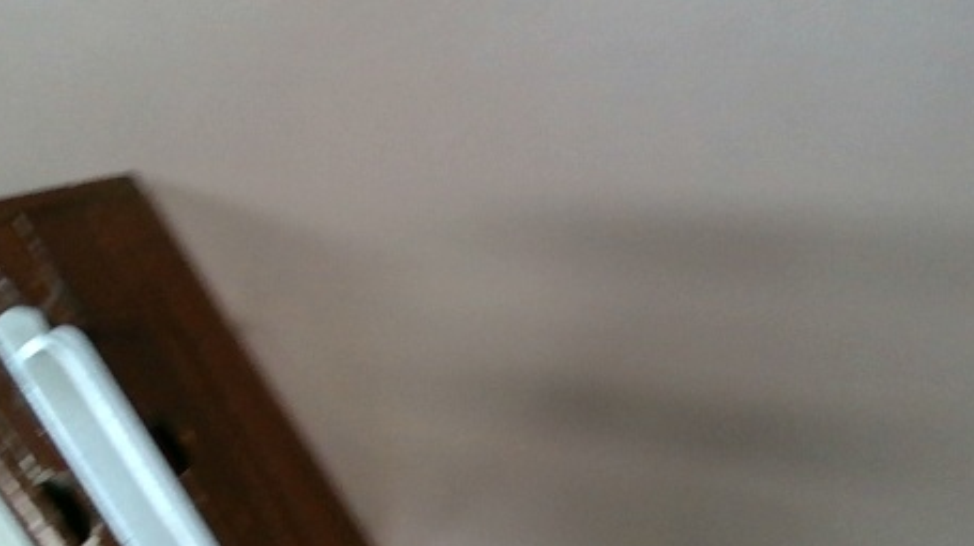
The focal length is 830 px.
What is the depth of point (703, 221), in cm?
45.5
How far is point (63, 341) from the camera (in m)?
0.47
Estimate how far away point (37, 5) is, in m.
0.57
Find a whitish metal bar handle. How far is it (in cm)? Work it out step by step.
Pixel: (67, 384)
Edge pixels: (83, 485), (152, 441)
Span in the image = √((152 - 83)² + (485 - 441)²) = 82 px
Actual span ≈ 4.4 cm
Depth = focal length · actual span / span in the image = 830 · 4.4 / 82 = 44.5 cm
